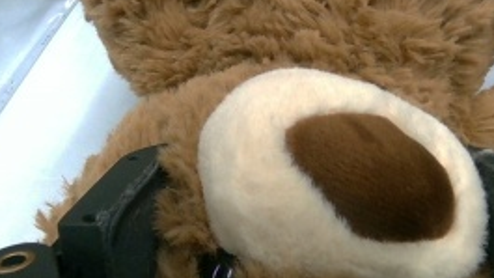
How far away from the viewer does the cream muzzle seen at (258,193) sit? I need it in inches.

~3.1 inches.

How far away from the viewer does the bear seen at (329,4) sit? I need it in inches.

~5.0 inches.

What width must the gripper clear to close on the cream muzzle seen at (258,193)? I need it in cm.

~4.3 centimetres.

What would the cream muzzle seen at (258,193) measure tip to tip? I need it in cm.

~6.2 centimetres.

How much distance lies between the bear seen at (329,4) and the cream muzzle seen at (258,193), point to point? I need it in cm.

~7.4 centimetres.

